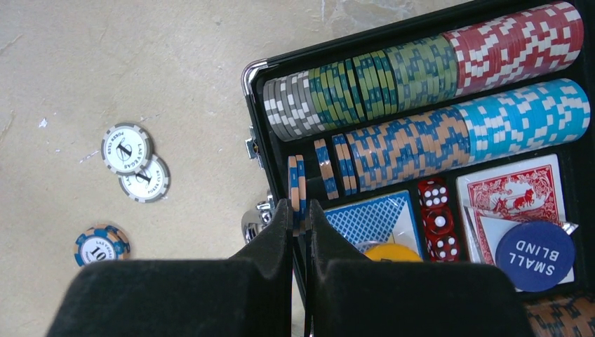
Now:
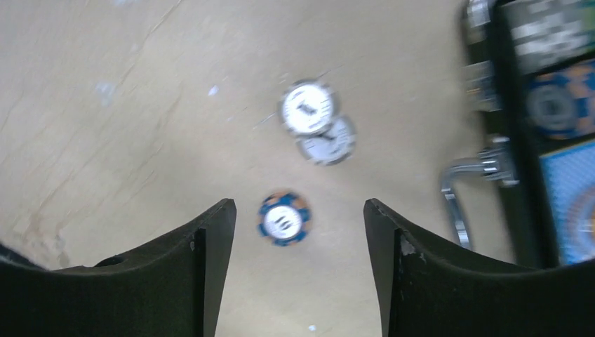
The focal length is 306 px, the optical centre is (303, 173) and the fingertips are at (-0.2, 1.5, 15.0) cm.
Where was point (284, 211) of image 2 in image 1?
[100, 243]
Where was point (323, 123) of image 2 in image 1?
[138, 163]
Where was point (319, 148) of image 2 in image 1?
[137, 186]
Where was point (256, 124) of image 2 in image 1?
[82, 158]
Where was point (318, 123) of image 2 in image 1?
[134, 163]
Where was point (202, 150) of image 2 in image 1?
[30, 177]
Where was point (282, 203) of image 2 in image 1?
[98, 235]
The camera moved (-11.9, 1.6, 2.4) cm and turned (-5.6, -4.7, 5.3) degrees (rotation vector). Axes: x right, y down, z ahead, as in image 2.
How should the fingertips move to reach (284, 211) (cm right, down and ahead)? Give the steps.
In image 1: (100, 243)
Lens distortion: small
With the camera's turn undone = (100, 243) rotated by (5.6, 4.7, -5.3) degrees = (143, 226)
Shift in x = 143 − 284 = -141 px
Pixels from centre = 143 − 303 = -160 px
Depth = (focal length × move right − pixels from centre × move ahead) ÷ shift = (306 × (-11.9) − (-160) × 2.4) ÷ (-141) = (-3641.4 − (-384)) ÷ (-141) = -3257.4 ÷ (-141) = 23.1 cm
Right of the camera = (x − centre x) × depth ÷ focal length = (284 − 303) × 23.1 ÷ 306 = -1.4 cm
Down from the camera = (y − centre y) × depth ÷ focal length = (211 − 173) × 23.1 ÷ 306 = 2.9 cm
Offset = (right, down, depth) − fingertips = (-1.4, 2.9, 23.1) − (-0.2, 1.5, 15.0) = (-1.2, 1.4, 8.1) cm
Is that point where the fingertips would close? no
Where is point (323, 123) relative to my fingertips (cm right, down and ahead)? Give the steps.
In image 1: (138, 163)
Lens distortion: small
With the camera's turn undone = (138, 163) rotated by (5.6, 4.7, -5.3) degrees = (167, 148)
Shift in x = 167 − 323 = -156 px
Pixels from centre = 167 − 303 = -136 px
Depth = (focal length × move right − pixels from centre × move ahead) ÷ shift = (306 × (-11.9) − (-136) × 2.4) ÷ (-156) = (-3641.4 − (-326.4)) ÷ (-156) = -3315 ÷ (-156) = 21.2 cm
Right of the camera = (x − centre x) × depth ÷ focal length = (323 − 303) × 21.2 ÷ 306 = 1.4 cm
Down from the camera = (y − centre y) × depth ÷ focal length = (123 − 173) × 21.2 ÷ 306 = -3.5 cm
Offset = (right, down, depth) − fingertips = (1.4, -3.5, 21.2) − (-0.2, 1.5, 15.0) = (1.6, -5.0, 6.2) cm
Is that point where the fingertips would close? no
